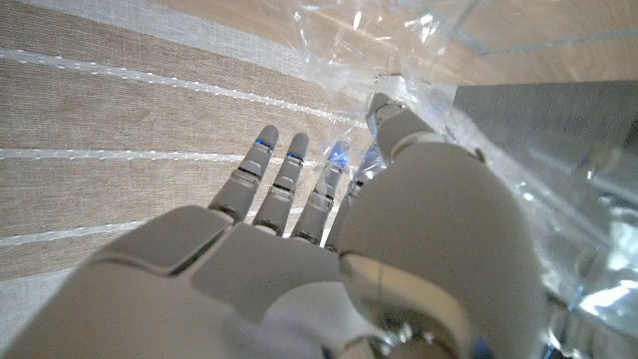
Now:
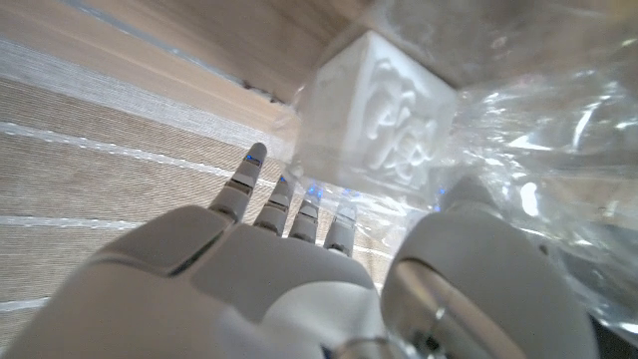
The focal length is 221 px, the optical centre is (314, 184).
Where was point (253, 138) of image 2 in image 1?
[249, 46]
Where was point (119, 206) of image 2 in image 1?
[120, 135]
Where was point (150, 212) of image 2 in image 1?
[154, 140]
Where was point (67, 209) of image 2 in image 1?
[69, 140]
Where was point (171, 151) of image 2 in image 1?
[159, 67]
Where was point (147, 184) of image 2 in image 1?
[142, 109]
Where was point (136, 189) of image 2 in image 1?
[133, 115]
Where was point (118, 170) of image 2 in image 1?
[107, 93]
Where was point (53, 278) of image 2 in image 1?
[80, 210]
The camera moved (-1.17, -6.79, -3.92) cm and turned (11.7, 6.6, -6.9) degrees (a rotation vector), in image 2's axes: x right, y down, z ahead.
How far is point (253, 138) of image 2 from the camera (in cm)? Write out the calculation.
Match in image 1: (249, 46)
Lens distortion: small, but non-square pixels can throw off triangulation
Depth ≈ 43.8 cm
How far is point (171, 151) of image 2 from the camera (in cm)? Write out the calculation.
Match in image 1: (159, 67)
Lens distortion: small, but non-square pixels can throw off triangulation
Depth ≈ 35.7 cm
